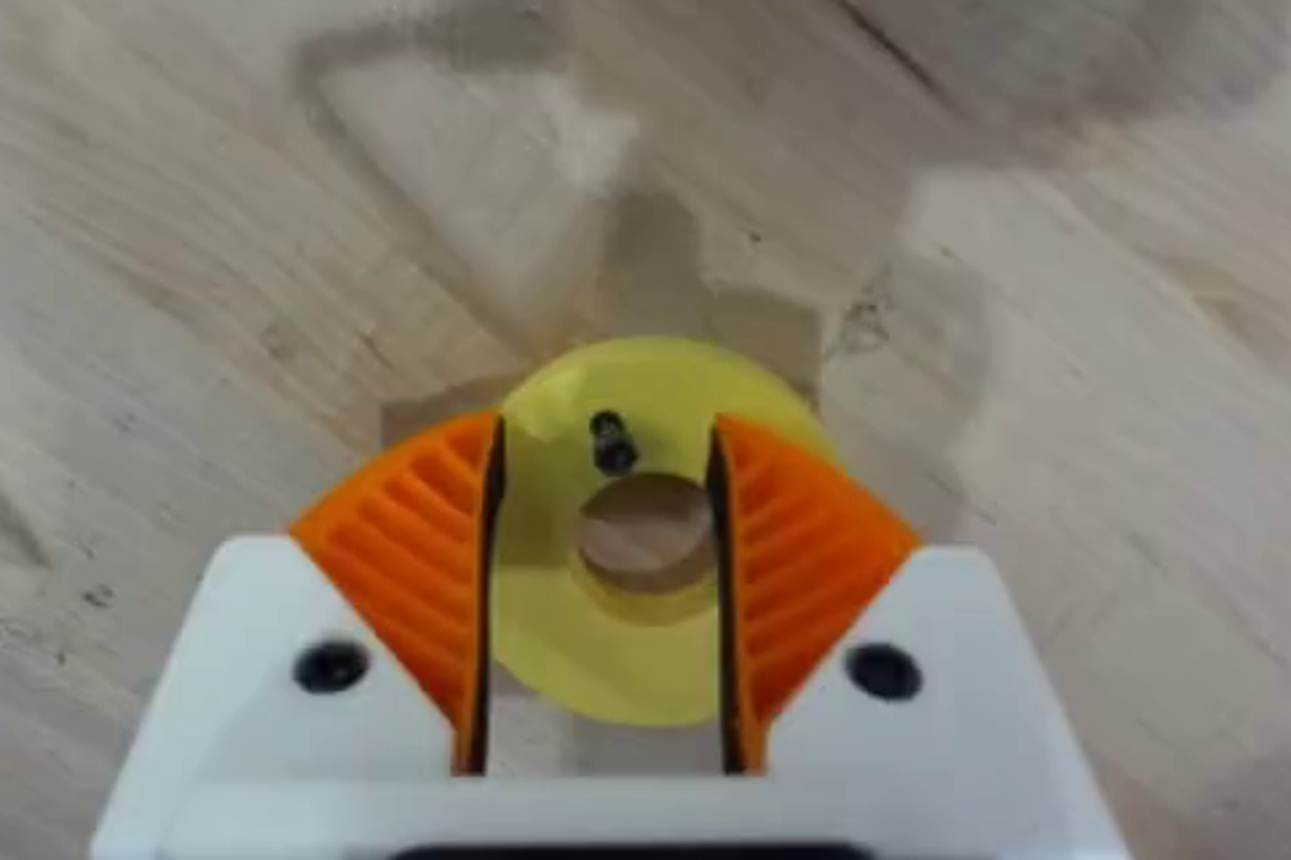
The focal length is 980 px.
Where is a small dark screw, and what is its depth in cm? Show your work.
Pixel: (612, 443)
Opposite edges: (595, 414), (625, 474)
Span in pixels = √((625 - 595)² + (474 - 414)²) = 67 px
Actual span ≈ 1.4 cm
Distance = focal length · actual span / span in pixels = 980 · 1.4 / 67 = 20.5 cm
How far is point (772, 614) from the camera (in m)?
0.154
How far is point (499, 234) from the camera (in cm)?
21.4
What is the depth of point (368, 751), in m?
0.124
